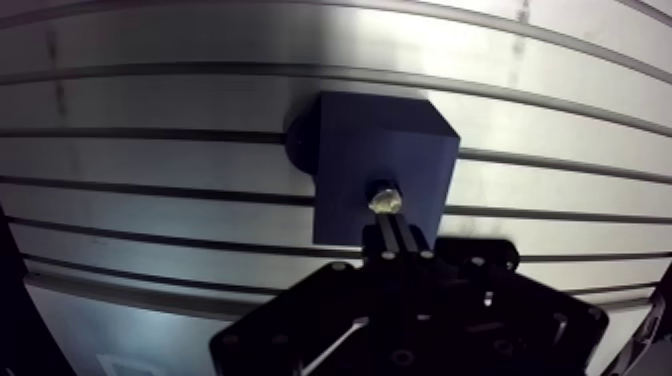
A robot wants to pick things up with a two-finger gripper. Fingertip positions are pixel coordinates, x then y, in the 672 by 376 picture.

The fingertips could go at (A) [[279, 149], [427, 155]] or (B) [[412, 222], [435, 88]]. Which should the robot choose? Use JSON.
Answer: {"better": "B", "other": "finger_hits_object"}

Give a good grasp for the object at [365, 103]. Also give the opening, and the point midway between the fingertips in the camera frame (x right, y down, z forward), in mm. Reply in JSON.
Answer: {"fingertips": [[328, 83], [376, 211]], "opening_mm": 87, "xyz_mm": [19, -23, 222]}

